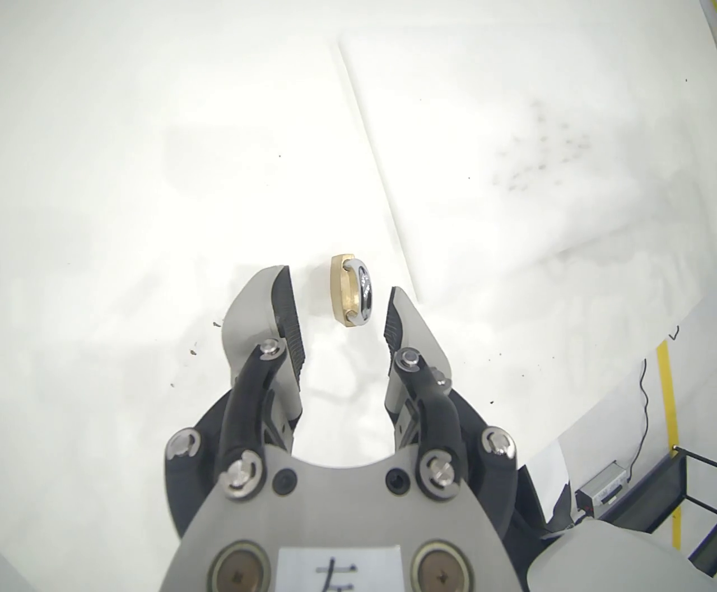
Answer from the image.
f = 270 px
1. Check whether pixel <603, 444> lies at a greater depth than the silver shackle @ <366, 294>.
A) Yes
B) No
A
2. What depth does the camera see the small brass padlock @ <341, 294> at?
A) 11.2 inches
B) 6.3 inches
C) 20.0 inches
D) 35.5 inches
B
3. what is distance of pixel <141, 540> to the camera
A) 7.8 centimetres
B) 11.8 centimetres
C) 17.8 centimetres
C
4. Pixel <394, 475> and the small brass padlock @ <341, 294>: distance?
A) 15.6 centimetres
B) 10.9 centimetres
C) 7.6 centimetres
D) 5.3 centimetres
B
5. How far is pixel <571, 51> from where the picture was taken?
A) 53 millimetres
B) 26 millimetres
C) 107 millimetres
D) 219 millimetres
D
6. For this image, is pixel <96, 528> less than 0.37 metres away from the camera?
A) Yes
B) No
A
